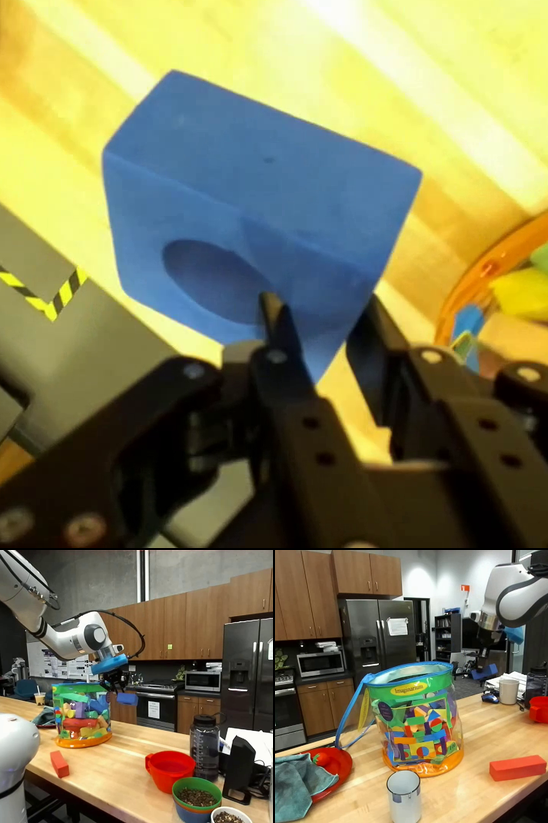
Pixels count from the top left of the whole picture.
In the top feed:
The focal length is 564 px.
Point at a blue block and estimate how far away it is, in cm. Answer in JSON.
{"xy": [258, 165], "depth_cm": 15.1}
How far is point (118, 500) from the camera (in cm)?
8.8
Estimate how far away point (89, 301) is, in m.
2.01
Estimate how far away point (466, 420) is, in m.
0.10
